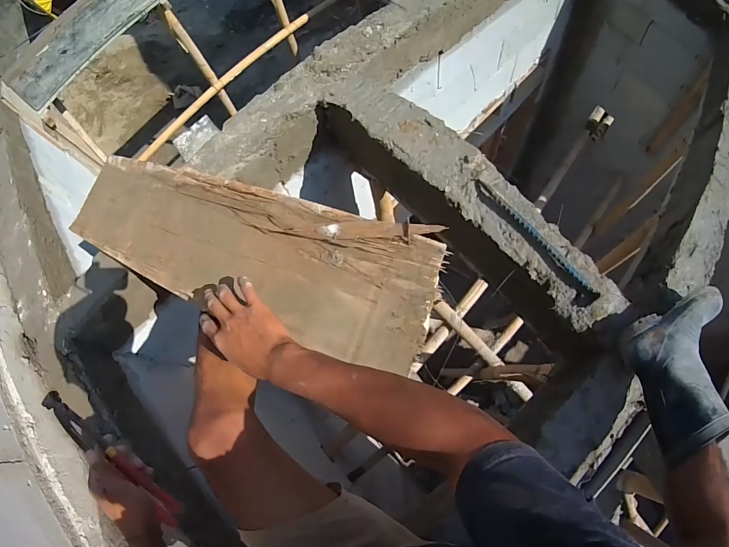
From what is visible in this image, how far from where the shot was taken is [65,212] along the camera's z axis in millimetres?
1061

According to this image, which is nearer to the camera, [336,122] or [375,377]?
[375,377]

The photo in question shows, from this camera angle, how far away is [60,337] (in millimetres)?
648

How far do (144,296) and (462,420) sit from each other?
737 mm

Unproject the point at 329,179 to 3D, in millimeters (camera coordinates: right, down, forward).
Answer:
(-92, -255, 1041)

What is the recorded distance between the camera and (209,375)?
0.500m

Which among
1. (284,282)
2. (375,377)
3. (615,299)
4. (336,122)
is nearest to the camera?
(375,377)

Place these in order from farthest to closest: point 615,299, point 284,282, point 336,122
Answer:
point 336,122 > point 615,299 > point 284,282

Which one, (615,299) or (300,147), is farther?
(300,147)

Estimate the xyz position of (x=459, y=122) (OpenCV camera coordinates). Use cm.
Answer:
(37.8, -57.0, 139.6)

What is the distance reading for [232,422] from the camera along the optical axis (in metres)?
0.442

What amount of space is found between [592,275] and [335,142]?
0.643m

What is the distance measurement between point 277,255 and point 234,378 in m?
0.183

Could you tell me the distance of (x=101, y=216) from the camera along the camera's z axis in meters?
0.661

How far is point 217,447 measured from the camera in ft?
1.353

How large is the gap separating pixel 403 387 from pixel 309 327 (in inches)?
7.23

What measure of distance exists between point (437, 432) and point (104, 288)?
698mm

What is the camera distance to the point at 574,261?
61.1 centimetres

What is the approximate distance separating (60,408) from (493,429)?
1.533 ft

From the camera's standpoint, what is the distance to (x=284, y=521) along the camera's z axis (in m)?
0.404

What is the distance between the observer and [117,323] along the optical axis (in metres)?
0.751

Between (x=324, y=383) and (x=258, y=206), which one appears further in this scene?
(x=258, y=206)

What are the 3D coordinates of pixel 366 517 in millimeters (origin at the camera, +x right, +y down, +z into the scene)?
(15, 315, 439)
